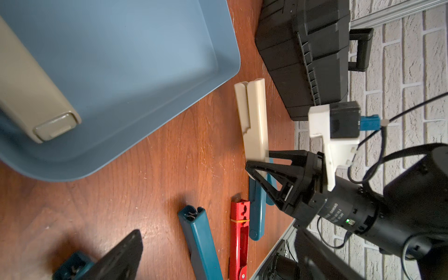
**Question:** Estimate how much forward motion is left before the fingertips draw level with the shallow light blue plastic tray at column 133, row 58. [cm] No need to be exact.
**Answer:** 12 cm forward.

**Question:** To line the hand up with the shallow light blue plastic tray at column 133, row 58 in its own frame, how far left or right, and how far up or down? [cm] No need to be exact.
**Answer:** Go 9 cm left and 9 cm up.

